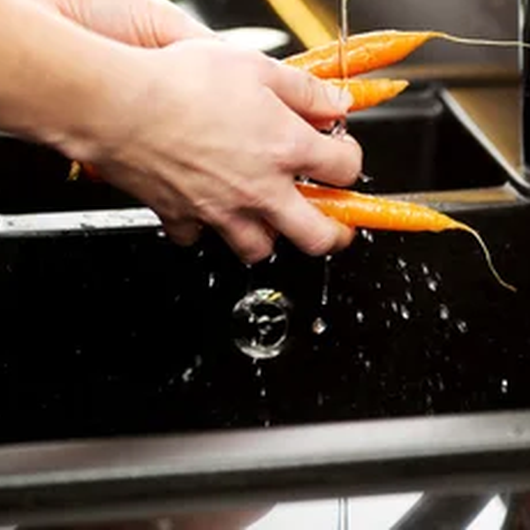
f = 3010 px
the kitchen sink seen at (293, 337) distance from lens: 1.47 meters
